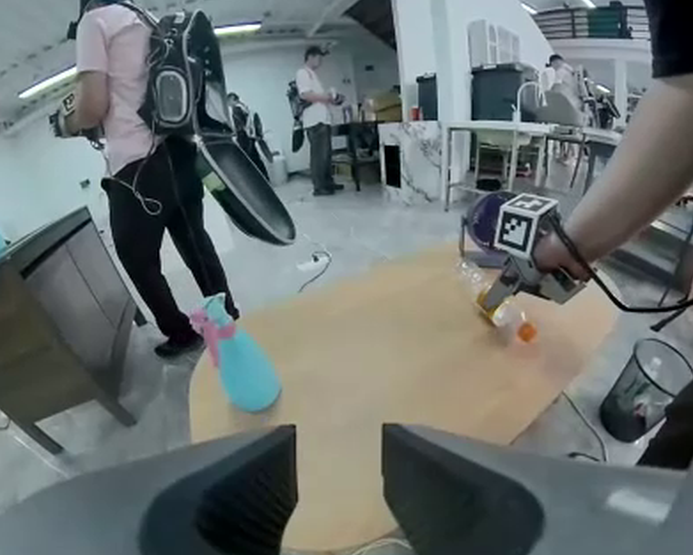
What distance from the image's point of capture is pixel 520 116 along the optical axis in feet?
5.946

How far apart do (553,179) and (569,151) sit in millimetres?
1294

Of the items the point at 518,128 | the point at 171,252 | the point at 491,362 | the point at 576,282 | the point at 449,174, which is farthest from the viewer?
the point at 449,174

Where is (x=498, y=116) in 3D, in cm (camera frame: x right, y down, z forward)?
(140.3, -150.3, 211.6)

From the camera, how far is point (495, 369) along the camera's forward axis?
1.257ft

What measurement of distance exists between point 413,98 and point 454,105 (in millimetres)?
977

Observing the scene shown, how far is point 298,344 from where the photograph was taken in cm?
48.6

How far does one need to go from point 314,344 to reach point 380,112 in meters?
3.664

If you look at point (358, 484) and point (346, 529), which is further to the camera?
point (358, 484)

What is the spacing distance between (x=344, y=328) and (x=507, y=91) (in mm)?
2698

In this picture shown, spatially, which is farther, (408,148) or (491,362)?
(408,148)

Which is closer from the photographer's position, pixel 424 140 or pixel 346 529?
pixel 346 529

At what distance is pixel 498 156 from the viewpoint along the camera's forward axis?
7.465ft

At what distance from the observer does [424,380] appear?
387mm

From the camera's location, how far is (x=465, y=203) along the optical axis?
8.639ft

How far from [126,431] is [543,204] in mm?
1404

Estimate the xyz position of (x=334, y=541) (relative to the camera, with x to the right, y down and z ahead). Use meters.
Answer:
(-0.011, 0.277, 0.207)

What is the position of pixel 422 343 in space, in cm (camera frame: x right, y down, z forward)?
(13.5, 11.5, 45.6)

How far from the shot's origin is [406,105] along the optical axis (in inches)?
117.62

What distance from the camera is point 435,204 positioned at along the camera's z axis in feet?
8.679

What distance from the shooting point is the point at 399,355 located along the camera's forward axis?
1.436 ft

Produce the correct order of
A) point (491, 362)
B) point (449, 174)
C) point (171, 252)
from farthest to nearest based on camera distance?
point (449, 174) → point (171, 252) → point (491, 362)

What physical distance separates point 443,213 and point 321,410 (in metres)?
2.380
